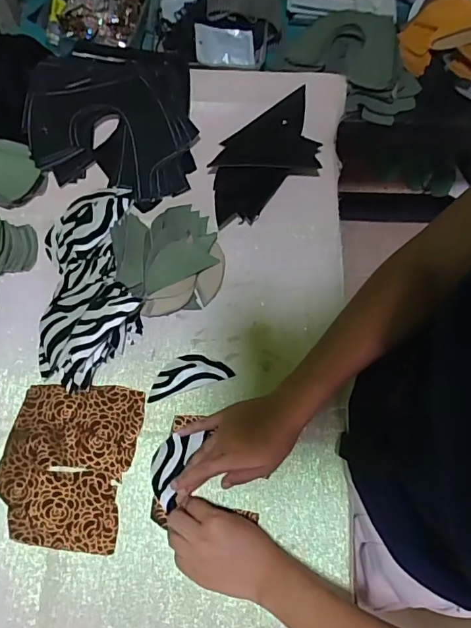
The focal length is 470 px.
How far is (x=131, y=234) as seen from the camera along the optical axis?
0.596m

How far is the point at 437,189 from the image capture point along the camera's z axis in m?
1.270

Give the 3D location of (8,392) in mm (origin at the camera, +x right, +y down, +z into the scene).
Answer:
(-264, 92, 536)

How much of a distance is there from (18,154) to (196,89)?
0.258m

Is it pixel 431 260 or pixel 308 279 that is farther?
pixel 308 279

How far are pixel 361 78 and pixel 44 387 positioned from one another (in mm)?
738

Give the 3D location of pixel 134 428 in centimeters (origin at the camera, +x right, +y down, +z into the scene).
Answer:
(-11.5, 13.0, 53.0)

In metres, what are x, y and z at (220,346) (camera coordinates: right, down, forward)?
(-0.019, 0.040, 0.570)

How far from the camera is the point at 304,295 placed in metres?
0.608

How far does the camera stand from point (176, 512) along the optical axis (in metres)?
0.464

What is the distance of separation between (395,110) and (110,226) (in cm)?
55.2

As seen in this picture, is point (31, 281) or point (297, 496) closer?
point (297, 496)

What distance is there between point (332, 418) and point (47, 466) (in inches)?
12.82

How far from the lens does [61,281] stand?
0.580 meters

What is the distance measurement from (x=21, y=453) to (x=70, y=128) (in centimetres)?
42.9

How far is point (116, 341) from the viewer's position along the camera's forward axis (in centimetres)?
54.5

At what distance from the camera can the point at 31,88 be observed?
0.627m

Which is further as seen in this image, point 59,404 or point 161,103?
point 161,103

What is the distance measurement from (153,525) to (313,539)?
17.4 centimetres

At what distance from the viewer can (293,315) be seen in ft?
1.956

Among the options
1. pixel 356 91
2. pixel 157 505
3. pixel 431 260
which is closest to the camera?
pixel 431 260

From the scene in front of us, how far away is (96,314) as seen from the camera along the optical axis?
52.7 centimetres

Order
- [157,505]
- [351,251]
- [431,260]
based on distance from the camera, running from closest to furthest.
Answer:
[431,260] < [157,505] < [351,251]
